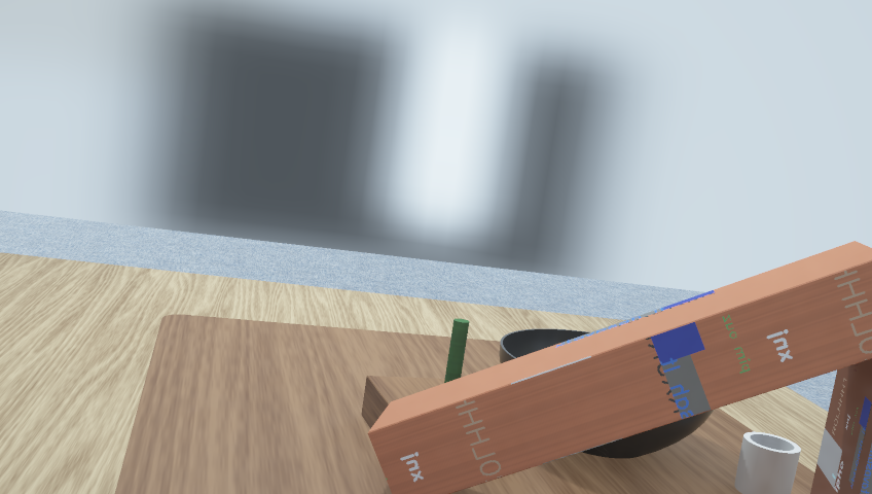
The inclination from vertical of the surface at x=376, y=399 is 1°.
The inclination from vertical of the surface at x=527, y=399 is 0°.
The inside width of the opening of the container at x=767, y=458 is 24 mm.
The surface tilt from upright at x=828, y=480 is 0°.
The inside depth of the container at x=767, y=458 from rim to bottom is 26 mm.
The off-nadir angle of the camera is 81°.
